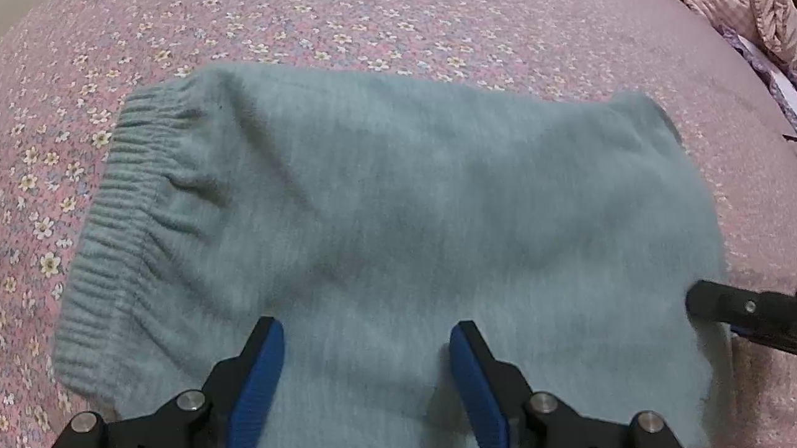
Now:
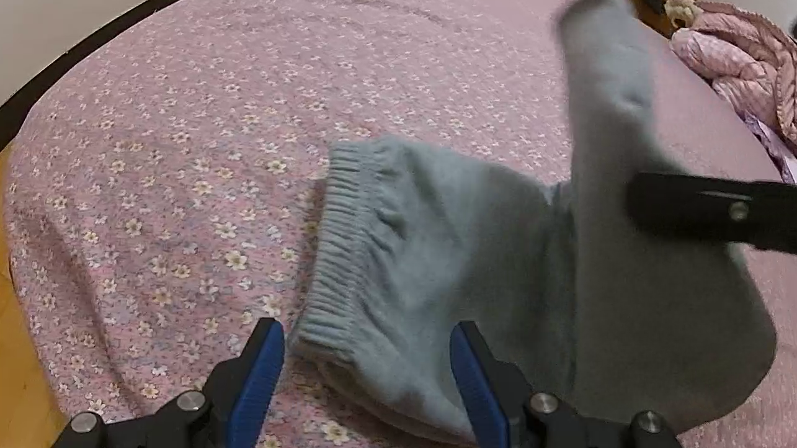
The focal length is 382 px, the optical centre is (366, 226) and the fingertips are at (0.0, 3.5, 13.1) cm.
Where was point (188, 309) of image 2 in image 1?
[18, 328]
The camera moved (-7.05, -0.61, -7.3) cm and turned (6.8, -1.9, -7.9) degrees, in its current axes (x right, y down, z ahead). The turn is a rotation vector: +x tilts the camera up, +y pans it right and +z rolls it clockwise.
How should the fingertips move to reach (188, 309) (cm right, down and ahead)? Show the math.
Match in image 1: (18, 328)
Lens distortion: too large to triangulate
Depth by eye ~ 19.1 cm
Right of the camera ~ -9.8 cm
Down from the camera ~ 4.6 cm
Offset = (right, down, depth) - fingertips = (-9.8, 4.6, 19.1) - (0.0, 3.5, 13.1) = (-9.8, 1.1, 6.0) cm
Between the fingers? no
